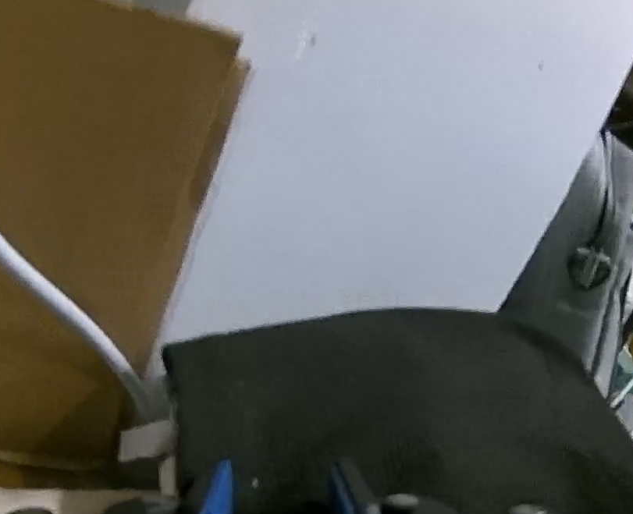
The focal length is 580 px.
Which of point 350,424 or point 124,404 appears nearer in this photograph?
point 350,424

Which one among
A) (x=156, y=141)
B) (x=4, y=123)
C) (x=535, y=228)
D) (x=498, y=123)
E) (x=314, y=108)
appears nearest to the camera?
(x=4, y=123)

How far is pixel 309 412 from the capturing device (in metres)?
0.19

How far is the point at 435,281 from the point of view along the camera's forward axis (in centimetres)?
30.7

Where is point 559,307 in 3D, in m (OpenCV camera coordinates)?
(0.167, 0.030, 0.372)

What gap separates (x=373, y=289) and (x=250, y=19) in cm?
14.7

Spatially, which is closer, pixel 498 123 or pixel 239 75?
pixel 239 75

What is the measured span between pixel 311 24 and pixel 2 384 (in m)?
0.20

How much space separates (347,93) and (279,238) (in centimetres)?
7.1

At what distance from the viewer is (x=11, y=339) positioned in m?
0.22

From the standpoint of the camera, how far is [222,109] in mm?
208

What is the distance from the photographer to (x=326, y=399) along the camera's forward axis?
19.7cm

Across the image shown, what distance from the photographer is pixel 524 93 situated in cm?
27.2

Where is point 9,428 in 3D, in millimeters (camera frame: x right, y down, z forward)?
(-146, 78, 237)

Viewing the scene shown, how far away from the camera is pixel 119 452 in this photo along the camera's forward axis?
25.8 centimetres

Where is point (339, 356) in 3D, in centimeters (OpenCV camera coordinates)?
(0.9, 3.8, 22.1)

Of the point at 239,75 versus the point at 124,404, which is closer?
the point at 239,75

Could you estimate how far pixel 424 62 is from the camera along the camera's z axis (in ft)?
0.80

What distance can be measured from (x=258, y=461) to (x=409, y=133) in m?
0.16

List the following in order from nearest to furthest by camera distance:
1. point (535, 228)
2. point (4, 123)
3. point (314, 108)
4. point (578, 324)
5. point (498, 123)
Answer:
point (4, 123) < point (314, 108) < point (498, 123) < point (535, 228) < point (578, 324)

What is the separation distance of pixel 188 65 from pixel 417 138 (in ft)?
0.37

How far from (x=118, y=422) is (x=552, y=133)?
26.8 cm

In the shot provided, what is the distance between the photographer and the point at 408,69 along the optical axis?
0.797 feet
